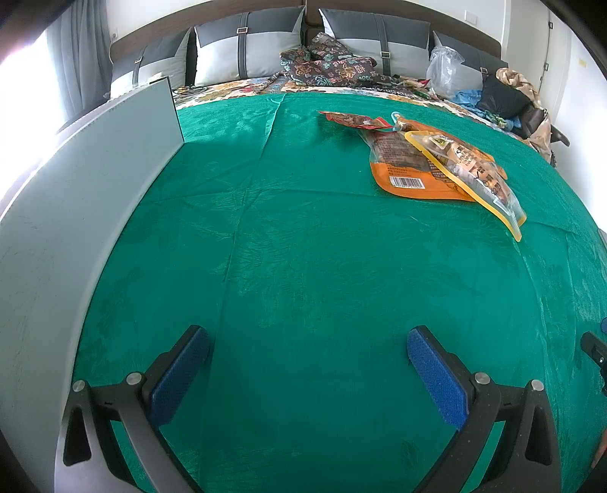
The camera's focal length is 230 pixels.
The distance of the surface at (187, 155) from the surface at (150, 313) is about 0.195 metres.
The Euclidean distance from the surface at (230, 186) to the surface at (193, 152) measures 0.106 metres.
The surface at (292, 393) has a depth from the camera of 0.095 metres.
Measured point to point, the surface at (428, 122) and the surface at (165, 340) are 0.446 metres apart.
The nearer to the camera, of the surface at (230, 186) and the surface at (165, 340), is the surface at (165, 340).
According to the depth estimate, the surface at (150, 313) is 0.117 metres from the camera.
